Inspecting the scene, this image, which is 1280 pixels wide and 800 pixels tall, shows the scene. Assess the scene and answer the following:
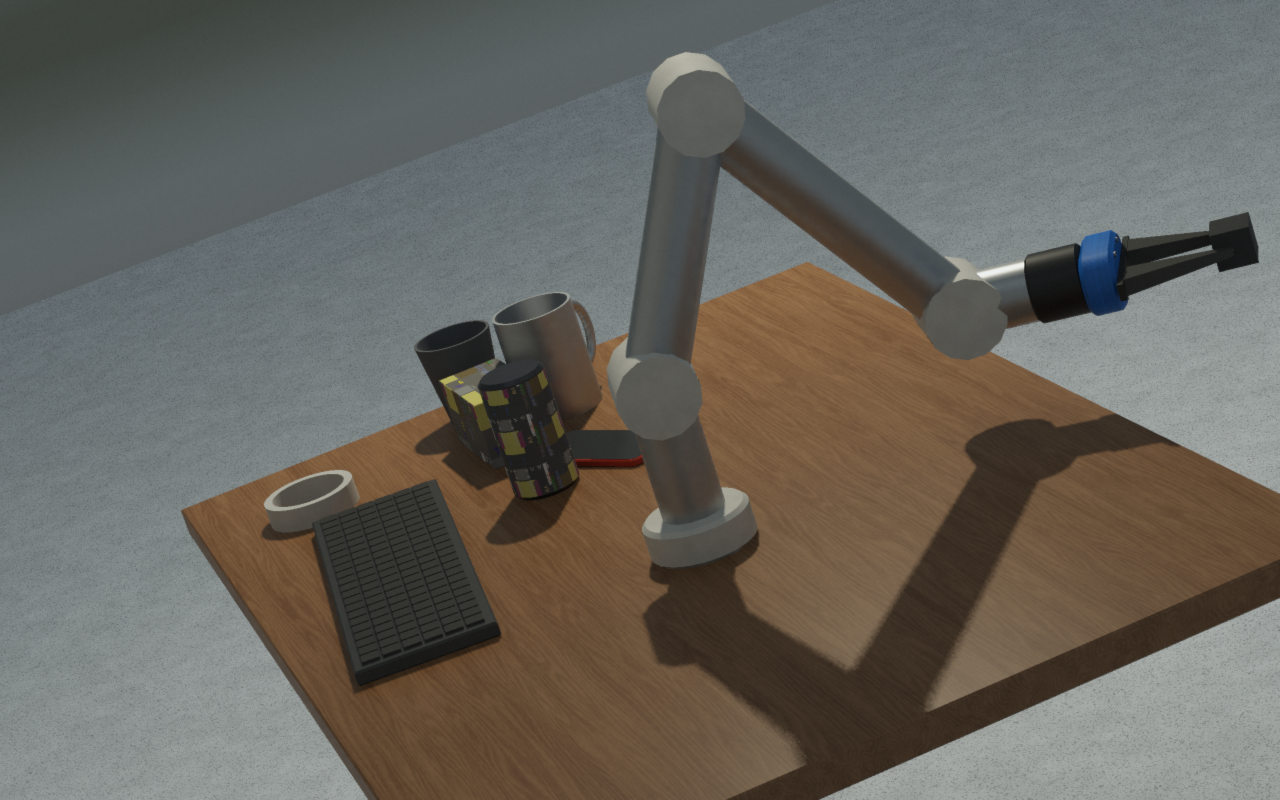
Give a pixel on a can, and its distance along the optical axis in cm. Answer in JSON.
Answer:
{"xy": [528, 429], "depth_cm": 296.3}

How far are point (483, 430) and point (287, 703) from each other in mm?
1607

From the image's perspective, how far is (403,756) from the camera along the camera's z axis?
2513mm

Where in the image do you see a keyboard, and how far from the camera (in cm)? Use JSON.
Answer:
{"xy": [402, 582], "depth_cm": 284.9}

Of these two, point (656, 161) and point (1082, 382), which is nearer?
point (656, 161)

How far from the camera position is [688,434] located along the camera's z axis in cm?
269.0

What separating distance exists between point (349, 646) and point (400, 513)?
31.2 cm

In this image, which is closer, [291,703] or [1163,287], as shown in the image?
[291,703]

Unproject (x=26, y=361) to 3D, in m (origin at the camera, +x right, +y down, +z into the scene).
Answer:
(-1.372, -0.086, 7.003)

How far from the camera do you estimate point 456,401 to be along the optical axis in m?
3.161

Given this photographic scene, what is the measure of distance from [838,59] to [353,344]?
1.630 m

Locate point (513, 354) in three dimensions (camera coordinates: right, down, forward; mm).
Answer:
(-128, -46, 3179)

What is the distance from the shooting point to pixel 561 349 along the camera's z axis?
10.407 ft

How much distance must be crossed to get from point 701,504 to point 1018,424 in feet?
1.002

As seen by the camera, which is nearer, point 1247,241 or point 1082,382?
point 1247,241

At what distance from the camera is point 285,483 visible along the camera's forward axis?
3.276m

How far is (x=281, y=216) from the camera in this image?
24.883ft

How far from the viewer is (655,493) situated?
2721 millimetres

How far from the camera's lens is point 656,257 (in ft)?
8.672
